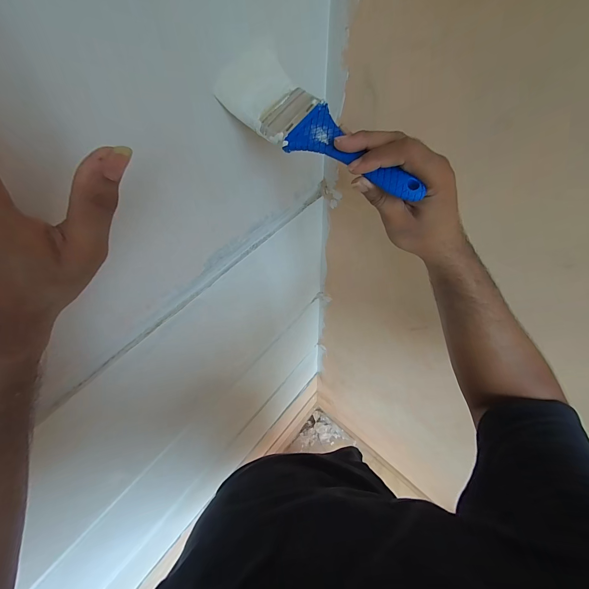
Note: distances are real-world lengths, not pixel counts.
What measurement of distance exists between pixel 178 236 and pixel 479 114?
1.206 feet

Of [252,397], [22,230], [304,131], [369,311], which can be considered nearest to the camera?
[22,230]

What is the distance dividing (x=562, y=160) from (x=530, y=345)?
0.645 feet

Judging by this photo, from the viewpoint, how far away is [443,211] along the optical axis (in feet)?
0.818

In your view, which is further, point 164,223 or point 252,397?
point 252,397

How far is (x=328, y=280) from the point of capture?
2.218 ft

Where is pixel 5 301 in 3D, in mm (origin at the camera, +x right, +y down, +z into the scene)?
(-151, 4, 143)

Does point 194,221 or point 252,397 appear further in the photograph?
point 252,397

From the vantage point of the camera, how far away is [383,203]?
0.257 meters

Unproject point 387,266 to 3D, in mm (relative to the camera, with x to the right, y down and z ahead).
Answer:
(173, -53, 512)

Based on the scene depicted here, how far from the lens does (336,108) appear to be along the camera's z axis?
0.352m

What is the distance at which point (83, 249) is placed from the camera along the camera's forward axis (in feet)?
0.517

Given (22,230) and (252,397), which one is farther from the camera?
(252,397)

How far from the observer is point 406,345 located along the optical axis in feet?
2.061

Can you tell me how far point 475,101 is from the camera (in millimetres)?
300

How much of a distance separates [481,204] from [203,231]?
0.353 m

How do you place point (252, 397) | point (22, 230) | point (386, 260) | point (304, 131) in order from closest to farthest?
point (22, 230) < point (304, 131) < point (386, 260) < point (252, 397)

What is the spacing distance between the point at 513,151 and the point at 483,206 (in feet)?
0.217

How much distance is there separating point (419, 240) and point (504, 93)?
0.585 feet

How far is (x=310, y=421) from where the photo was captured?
181.6cm

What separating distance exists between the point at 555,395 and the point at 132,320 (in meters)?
0.501

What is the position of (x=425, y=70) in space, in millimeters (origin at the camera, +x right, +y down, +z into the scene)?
(147, -252, 309)

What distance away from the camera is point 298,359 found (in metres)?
0.974
